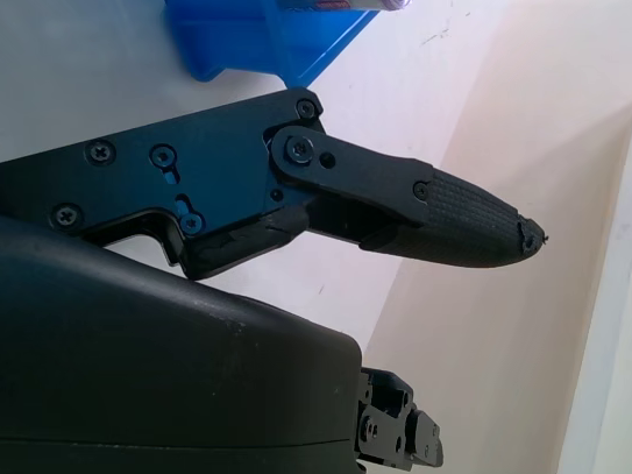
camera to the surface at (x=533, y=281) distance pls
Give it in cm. Maybe 73.0 cm.
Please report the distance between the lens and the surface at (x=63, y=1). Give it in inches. 7.6 in from the camera.
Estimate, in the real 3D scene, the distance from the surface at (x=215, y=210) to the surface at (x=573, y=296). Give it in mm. approx 770 mm
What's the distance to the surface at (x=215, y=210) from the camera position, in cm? 7.8 cm.
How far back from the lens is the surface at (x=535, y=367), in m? About 0.700 m.
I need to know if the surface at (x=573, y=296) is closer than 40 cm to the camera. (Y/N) N.
